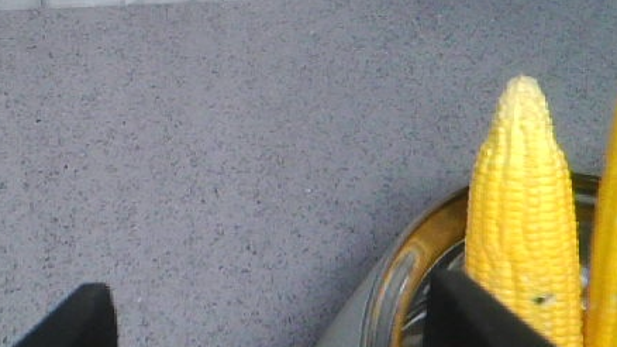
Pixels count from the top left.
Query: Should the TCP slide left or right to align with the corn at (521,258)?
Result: With the gripper as reference, the corn at (521,258) sits to the right.
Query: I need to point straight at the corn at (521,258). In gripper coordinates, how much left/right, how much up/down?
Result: The sideways and vertical offset from the gripper's axis to the corn at (521,258) is 4.0 in right and 2.8 in down.
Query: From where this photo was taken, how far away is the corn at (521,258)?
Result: Relative to the camera, the corn at (521,258) sits at a depth of 10.9 in.
